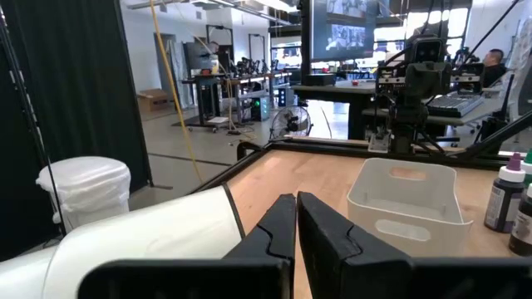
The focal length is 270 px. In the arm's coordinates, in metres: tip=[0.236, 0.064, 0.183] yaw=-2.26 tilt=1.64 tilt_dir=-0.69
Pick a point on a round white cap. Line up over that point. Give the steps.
Round white cap: at (512, 175)
Where the gripper would land: below the image
Offset right in the image: about 0.329 m
Offset up in the image: about 0.249 m
Image right, in the arm's axes = (cos(yaw), sin(yaw)) = (cos(-2.26), sin(-2.26)) = (-0.636, -0.772)
Image up, in the arm's axes = (-sin(yaw), cos(yaw)) = (0.772, -0.636)
Move = offset right * image right + offset up * image up = 0.329 * (-0.636, -0.772) + 0.249 * (0.772, -0.636) = (-0.017, -0.412) m
New position = tip + move = (0.236, 0.064) + (-0.017, -0.412) = (0.219, -0.348) m
Length of the move = sqrt((-0.017)^2 + (-0.412)^2) = 0.412 m
Lined up already (within 0.02 m)? 0.412 >= 0.02, so no
